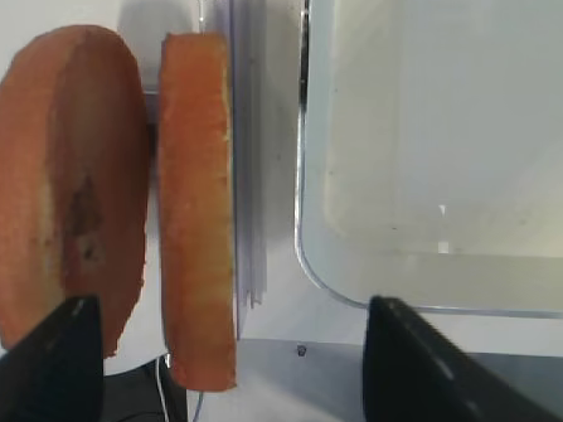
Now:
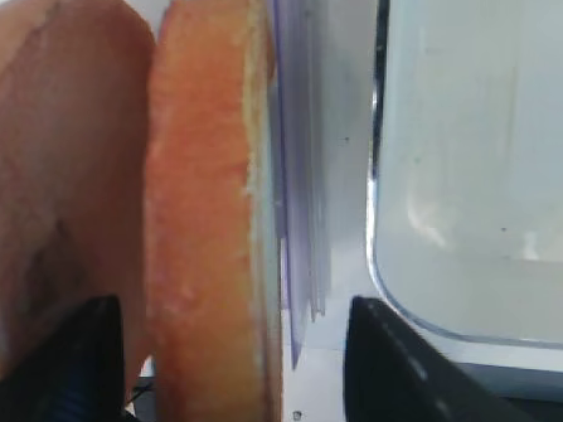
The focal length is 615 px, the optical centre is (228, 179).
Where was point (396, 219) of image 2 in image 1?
[315, 220]
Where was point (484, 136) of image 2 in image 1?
[376, 154]
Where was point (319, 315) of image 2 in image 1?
[257, 304]
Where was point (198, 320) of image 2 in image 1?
[195, 215]
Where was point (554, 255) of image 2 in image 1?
[431, 247]
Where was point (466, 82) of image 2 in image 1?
[363, 114]
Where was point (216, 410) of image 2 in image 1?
[204, 277]
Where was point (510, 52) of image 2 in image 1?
[391, 92]
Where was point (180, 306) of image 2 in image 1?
[183, 208]
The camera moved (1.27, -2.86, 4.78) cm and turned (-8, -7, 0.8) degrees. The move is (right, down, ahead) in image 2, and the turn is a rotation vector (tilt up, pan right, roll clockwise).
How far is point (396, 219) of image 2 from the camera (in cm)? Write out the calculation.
Match in image 1: (315, 220)
Lens distortion: small
Corrected for the turn = (315, 220) rotated by (8, 7, -0.8) degrees = (394, 132)
Shift in y = 132 - 219 = -87 px
Pixels from centre = 132 - 179 = -47 px
Depth = (focal length * move down - pixels from centre * move ahead) / shift = (615 * (-2.86) - (-47) * 4.78) / (-87) = (-1758.9 - (-224.66)) / (-87) = -1534.24 / (-87) = 17.6 cm
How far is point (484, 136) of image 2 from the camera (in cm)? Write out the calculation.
Match in image 1: (376, 154)
Lens distortion: small
Corrected for the turn = (376, 154) rotated by (8, 7, -0.8) degrees = (461, 61)
Shift in y = 61 - 136 = -75 px
Pixels from centre = 61 - 179 = -118 px
Depth = (focal length * move down - pixels from centre * move ahead) / shift = (615 * (-2.86) - (-118) * 4.78) / (-75) = (-1758.9 - (-564.04)) / (-75) = -1194.86 / (-75) = 15.9 cm
